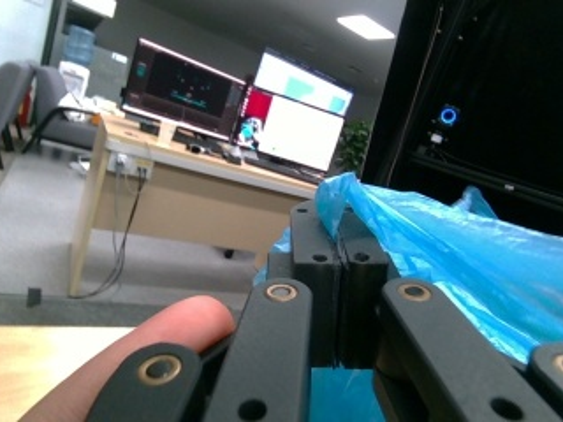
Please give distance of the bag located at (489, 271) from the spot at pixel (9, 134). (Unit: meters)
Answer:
3.9m
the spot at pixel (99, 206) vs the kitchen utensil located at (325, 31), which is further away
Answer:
I can't tell, because I don't see any kitchen utensil.
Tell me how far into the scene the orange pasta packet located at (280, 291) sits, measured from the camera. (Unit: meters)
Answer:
This image doesn't seem to have an orange pasta packet in it.
